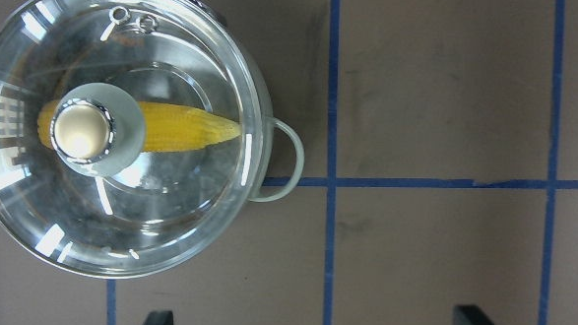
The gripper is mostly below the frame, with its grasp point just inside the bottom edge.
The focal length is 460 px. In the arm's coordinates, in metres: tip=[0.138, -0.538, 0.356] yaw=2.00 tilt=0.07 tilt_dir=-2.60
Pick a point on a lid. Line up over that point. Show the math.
Lid: pixel (156, 218)
Where the gripper would land: (290, 194)
Error right in the picture ≈ -0.126 m
Error up in the picture ≈ -0.009 m
Picture right, in the arm's axes = (cos(yaw), sin(yaw)) = (cos(2.00), sin(2.00)) = (-0.416, 0.909)
Picture up, in the arm's axes = (-sin(yaw), cos(yaw)) = (-0.909, -0.416)
Move = error right × picture right + error up × picture up = -0.126 × (-0.416, 0.909) + (-0.009) × (-0.909, -0.416) = (0.061, -0.111) m
New position = tip + move = (0.138, -0.538) + (0.061, -0.111) = (0.199, -0.649) m
Distance to move = √(0.061² + (-0.111)²) = 0.127 m
Lined up already (within 0.02 m)? 0.127 ≥ 0.02, so no
